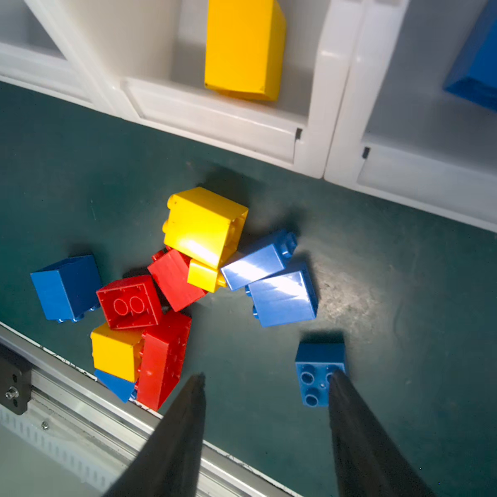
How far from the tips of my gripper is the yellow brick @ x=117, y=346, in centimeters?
Around 16.0 cm, I'd say.
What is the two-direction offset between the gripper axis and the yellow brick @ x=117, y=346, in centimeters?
In the gripper's frame, pointing the fingers straight at the yellow brick @ x=117, y=346 calls for a shift of 10.6 cm to the left and 7.9 cm down.
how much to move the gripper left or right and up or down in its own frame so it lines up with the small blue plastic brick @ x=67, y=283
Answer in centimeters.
It's 14.6 cm to the left and 4.2 cm down in the gripper's frame.
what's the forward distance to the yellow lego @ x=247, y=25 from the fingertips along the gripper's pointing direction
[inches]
3.7 in more.
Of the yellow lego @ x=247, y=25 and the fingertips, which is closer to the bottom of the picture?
The fingertips are closer to the bottom edge than the yellow lego @ x=247, y=25.
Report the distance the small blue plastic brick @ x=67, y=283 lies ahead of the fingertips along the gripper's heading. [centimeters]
Estimated 11.5 cm.
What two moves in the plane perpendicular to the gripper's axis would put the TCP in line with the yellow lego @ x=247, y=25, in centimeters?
The in-plane displacement from the gripper axis to the yellow lego @ x=247, y=25 amounts to 0.4 cm to the left and 11.0 cm up.
